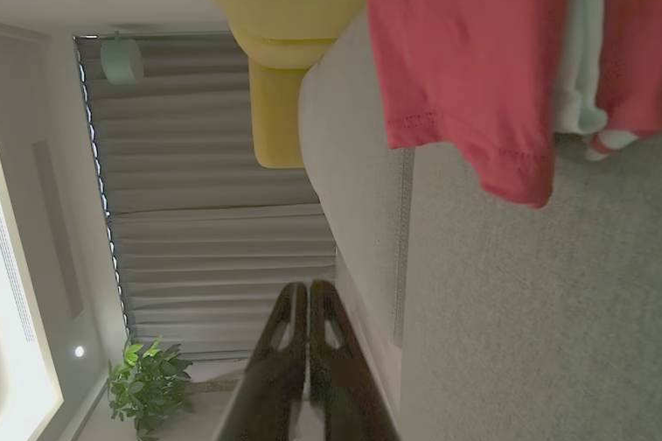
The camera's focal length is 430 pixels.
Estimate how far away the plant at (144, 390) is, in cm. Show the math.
Physical size ≈ 70.2 cm
Endpoints: (112, 417), (183, 359)
Size in the image = sqrt((183 - 112)^2 + (417 - 359)^2) = 92 px
Depth = focal length * physical size / size in the image = 430 * 70.2 / 92 = 328.1 cm
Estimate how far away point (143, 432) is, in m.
3.327
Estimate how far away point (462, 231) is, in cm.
25.9
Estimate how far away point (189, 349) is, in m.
4.295
